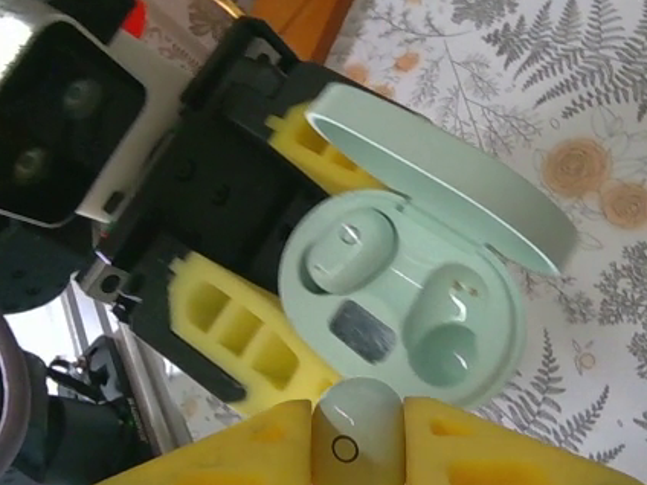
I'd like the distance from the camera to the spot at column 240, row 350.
14.6 centimetres
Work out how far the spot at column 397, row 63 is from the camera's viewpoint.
47.6 centimetres
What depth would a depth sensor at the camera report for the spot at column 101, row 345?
52.9 centimetres
